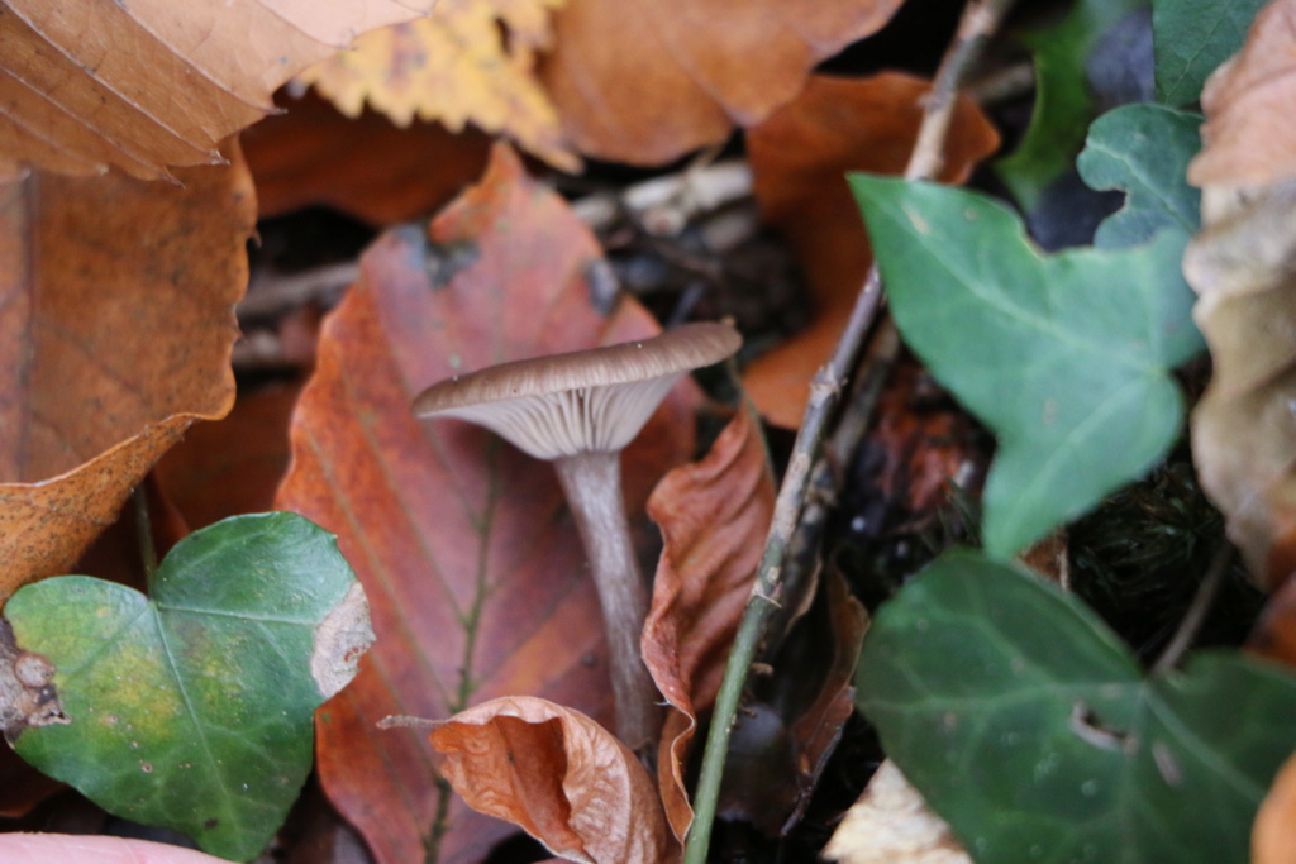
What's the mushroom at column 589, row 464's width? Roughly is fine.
0.04 meters.
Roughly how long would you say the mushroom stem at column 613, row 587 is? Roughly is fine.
0.03 meters.
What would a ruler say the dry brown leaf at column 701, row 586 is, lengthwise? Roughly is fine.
0.05 meters.
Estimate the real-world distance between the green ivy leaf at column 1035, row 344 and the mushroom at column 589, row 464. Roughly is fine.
0.06 meters.
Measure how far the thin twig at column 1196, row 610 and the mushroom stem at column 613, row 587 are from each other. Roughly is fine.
0.06 meters.
